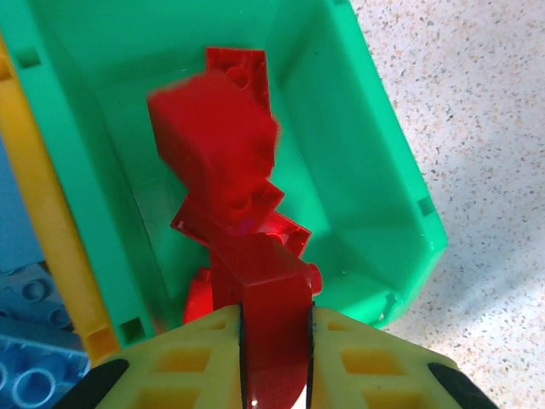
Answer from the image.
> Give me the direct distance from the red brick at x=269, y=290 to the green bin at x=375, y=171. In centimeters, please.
My estimate is 8.1 cm.
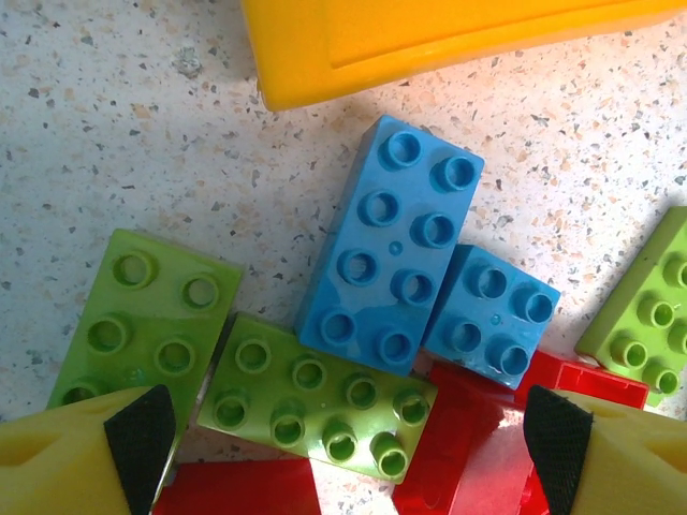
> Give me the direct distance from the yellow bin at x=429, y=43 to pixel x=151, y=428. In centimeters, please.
My estimate is 10.4 cm.
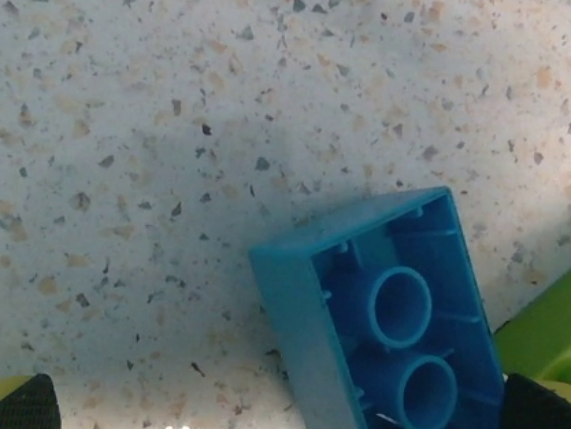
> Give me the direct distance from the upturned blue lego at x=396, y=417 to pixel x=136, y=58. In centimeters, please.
My estimate is 8.1 cm.
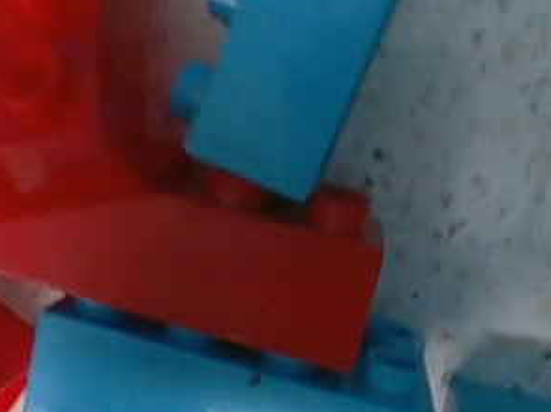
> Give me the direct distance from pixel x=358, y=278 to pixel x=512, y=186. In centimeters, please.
My estimate is 4.0 cm.
